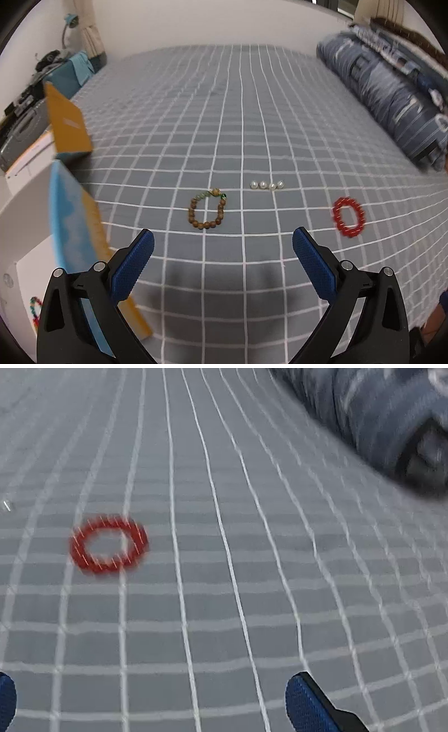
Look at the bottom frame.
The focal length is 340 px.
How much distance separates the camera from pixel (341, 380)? about 55.2 centimeters
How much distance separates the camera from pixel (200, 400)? about 66.0 centimeters
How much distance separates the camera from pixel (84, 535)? about 30.6 centimeters
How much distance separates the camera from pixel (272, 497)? about 41.2 centimeters
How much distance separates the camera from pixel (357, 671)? about 26.1 centimeters
